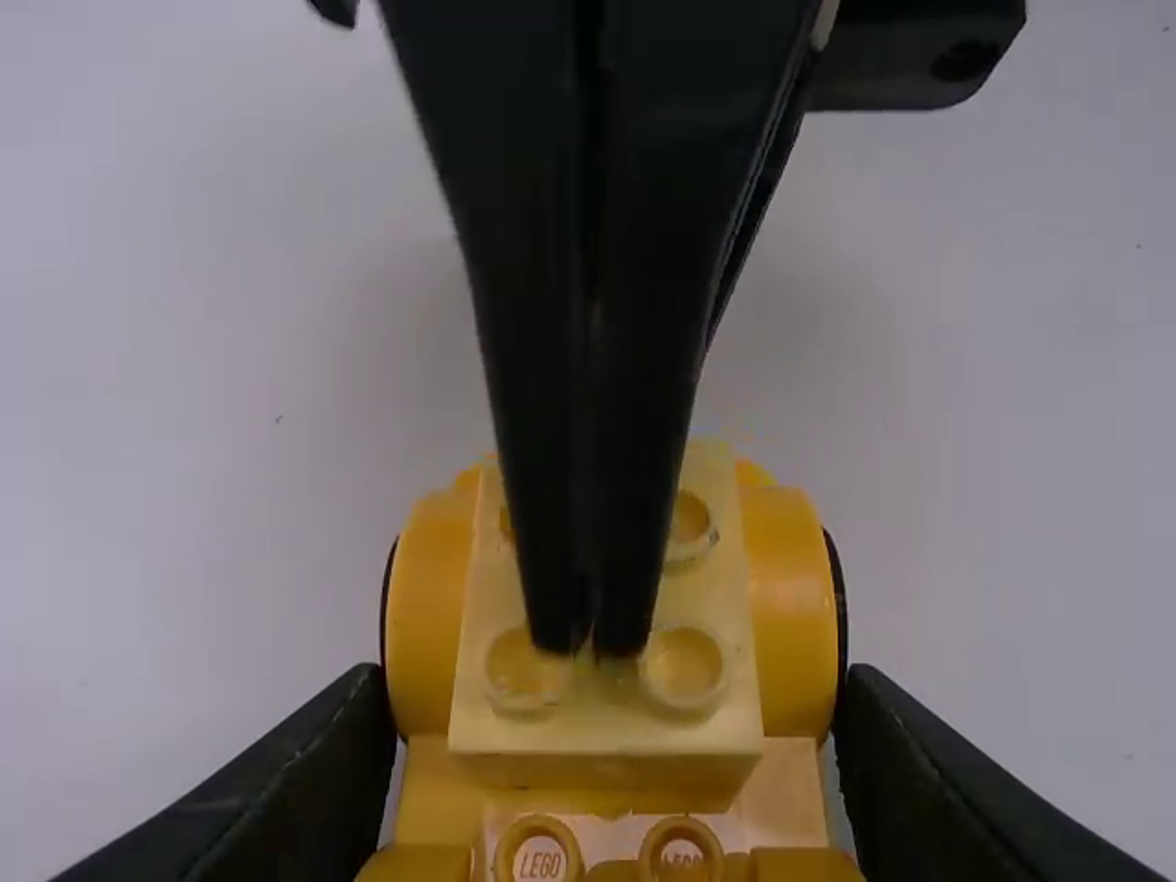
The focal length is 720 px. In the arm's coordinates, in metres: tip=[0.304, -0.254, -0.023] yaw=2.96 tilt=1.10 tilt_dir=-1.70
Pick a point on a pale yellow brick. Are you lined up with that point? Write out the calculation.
Pale yellow brick: at (609, 734)
Spot straight below the gripper: (607, 708)
Gap right in the image ≈ 0.003 m
Gap up in the image ≈ -0.010 m
Image right, in the arm's axes = (cos(yaw), sin(yaw)) = (cos(2.96), sin(2.96)) = (-0.984, 0.181)
Image up, in the arm's axes = (-sin(yaw), cos(yaw)) = (-0.181, -0.984)
Move = gap right * image right + gap up * image up = 0.003 * (-0.984, 0.181) + (-0.010) * (-0.181, -0.984) = (-0.001, 0.010) m
Target = tip + move = (0.304, -0.254) + (-0.001, 0.010) = (0.303, -0.244) m
Length of the move = sqrt((-0.001)^2 + 0.010^2) = 0.010 m
Lined up (within 0.02 m)? 0.010 < 0.02, so yes
